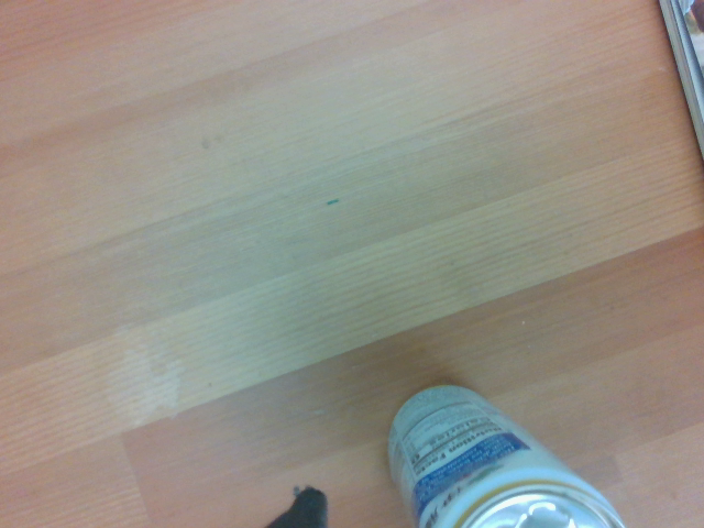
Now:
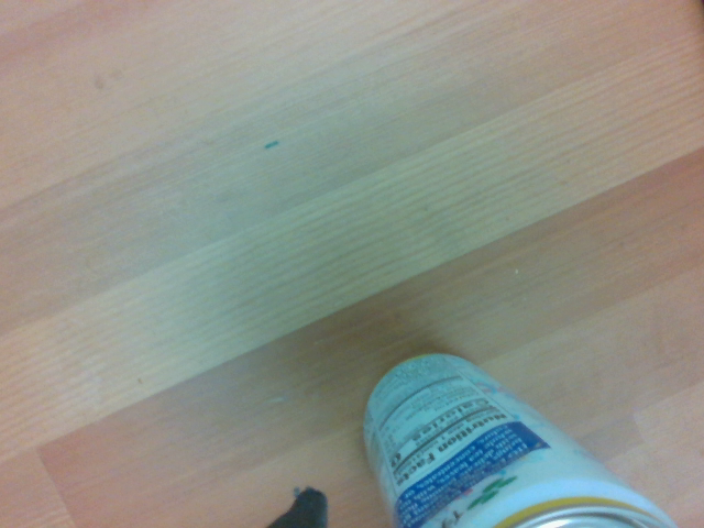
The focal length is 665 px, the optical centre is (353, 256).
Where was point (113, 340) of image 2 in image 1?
[192, 349]
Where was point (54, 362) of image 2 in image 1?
[143, 363]
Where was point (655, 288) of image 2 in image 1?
[639, 348]
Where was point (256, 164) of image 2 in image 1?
[319, 218]
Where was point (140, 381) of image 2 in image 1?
[209, 384]
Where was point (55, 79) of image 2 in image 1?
[169, 140]
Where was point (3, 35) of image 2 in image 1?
[132, 102]
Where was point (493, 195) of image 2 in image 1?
[509, 258]
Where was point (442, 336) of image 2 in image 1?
[458, 371]
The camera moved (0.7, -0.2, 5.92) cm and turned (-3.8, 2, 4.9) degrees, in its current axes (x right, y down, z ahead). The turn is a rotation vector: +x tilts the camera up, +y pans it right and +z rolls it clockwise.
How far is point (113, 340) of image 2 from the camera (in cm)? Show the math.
Same point in image 1: (192, 349)
Lens distortion: small
With the camera's turn undone = (192, 349) rotated by (3.8, -2, -4.9) degrees = (175, 319)
Disparity in x = 175 - 113 = 62 px
Pixels from centre = 175 - 353 = -178 px
Depth = (focal length · move right - pixels from centre · move ahead) / disparity = (665 · 0.7 - (-178) · 5.92) / 62 = (465.5 - (-1053.76)) / 62 = 1519.26 / 62 = 24.5 cm
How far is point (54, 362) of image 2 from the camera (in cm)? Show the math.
Same point in image 1: (143, 363)
Lens distortion: small
With the camera's turn undone = (143, 363) rotated by (3.8, -2, -4.9) degrees = (127, 338)
Disparity in x = 127 - 54 = 73 px
Pixels from centre = 127 - 353 = -226 px
Depth = (focal length · move right - pixels from centre · move ahead) / disparity = (665 · 0.7 - (-226) · 5.92) / 73 = (465.5 - (-1337.92)) / 73 = 1803.42 / 73 = 24.7 cm
